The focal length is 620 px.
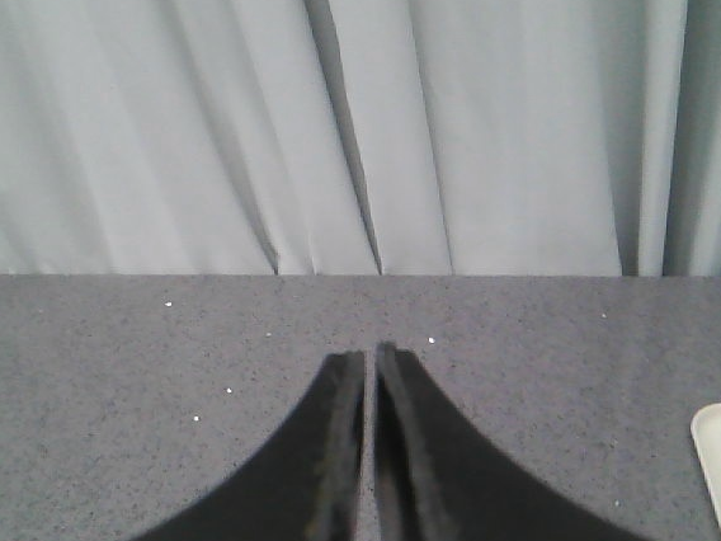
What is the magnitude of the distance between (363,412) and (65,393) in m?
0.663

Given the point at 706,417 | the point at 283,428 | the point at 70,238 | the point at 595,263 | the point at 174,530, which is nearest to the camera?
the point at 174,530

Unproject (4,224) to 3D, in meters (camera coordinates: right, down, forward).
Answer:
(-0.490, -0.064, 0.866)

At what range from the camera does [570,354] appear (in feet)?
2.038

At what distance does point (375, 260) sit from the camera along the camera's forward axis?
0.772 meters

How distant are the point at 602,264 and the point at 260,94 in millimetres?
429

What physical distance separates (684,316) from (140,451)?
55.6 centimetres

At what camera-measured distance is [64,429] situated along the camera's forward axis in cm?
63.7

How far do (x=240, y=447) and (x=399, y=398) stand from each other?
523 mm

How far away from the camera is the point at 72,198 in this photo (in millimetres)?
811

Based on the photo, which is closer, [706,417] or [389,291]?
[706,417]

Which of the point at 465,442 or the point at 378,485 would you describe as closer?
the point at 465,442

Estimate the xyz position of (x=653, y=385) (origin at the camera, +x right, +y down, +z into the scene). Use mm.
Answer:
(267, 104, 574)

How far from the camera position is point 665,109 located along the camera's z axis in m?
0.600

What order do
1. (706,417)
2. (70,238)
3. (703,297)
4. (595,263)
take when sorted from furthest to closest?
(70,238), (595,263), (703,297), (706,417)

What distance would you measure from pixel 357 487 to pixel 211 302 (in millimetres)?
700

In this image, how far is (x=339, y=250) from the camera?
0.767 metres

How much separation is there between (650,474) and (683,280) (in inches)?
10.82

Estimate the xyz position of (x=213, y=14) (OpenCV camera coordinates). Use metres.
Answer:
(-0.149, -0.260, 0.628)

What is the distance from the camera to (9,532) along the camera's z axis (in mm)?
545

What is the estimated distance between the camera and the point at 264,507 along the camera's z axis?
68mm

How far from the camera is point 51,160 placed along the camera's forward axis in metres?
0.780

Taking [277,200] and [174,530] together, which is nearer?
[174,530]
